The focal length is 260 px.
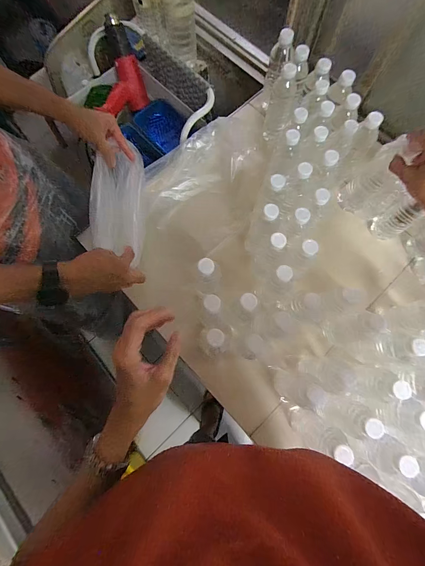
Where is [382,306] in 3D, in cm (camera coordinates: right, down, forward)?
(37.3, 5.1, 58.0)

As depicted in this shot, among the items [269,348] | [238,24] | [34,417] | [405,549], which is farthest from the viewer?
[238,24]

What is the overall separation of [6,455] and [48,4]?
222.3 cm

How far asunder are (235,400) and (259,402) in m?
0.050

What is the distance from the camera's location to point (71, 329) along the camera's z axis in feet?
3.104

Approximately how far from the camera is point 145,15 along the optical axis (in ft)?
2.768

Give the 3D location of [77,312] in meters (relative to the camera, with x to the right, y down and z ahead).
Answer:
(-0.393, 0.086, 0.766)

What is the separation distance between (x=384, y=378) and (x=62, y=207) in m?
0.742

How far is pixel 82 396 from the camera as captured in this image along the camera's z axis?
2.663 feet

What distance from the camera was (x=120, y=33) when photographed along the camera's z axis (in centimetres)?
76.1

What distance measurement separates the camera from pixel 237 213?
64.2 centimetres

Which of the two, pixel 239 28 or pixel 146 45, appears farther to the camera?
pixel 239 28

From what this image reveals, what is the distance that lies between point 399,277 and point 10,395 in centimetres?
96.8

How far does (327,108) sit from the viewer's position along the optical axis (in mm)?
528

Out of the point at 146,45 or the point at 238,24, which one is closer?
the point at 146,45

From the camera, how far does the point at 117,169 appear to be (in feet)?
1.997

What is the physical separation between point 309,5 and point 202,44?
40.2 cm

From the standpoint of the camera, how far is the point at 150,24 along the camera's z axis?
852mm

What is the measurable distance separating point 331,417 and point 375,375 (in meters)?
0.114

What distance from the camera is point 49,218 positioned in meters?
0.551

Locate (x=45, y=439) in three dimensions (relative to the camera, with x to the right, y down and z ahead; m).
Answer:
(-0.388, 0.364, 0.613)

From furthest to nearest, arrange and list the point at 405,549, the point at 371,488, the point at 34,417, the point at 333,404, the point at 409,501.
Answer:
1. the point at 34,417
2. the point at 333,404
3. the point at 409,501
4. the point at 371,488
5. the point at 405,549

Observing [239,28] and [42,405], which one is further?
[239,28]
